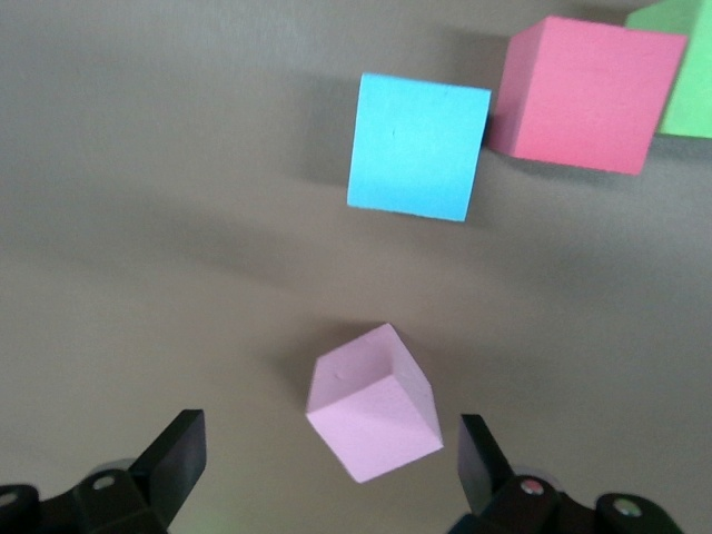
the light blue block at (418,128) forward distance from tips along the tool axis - 5cm
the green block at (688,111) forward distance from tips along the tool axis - 4cm
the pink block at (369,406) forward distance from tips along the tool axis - 7cm
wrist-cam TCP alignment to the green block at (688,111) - right by 16cm / up by 13cm
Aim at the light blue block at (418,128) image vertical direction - up
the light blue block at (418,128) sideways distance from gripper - right by 4cm
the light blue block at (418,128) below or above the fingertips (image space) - above
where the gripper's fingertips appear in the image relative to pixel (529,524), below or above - above
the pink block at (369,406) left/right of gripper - right
